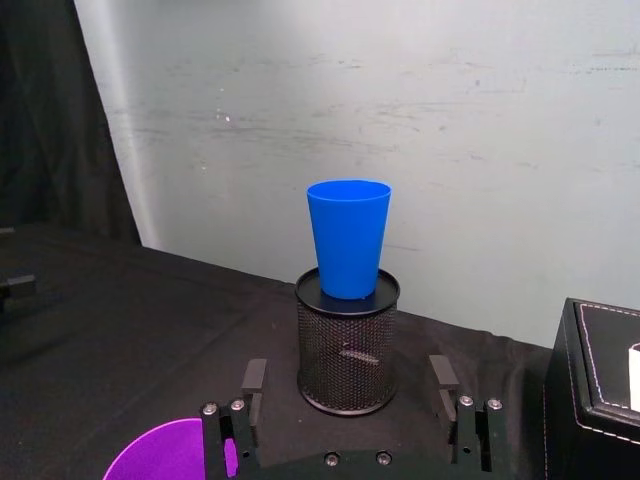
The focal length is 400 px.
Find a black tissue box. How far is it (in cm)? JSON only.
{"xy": [592, 425], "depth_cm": 19.7}
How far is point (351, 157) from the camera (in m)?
0.746
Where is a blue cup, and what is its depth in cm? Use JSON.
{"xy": [347, 209], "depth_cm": 26.5}
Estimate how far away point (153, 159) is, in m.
0.991
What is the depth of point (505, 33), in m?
0.568
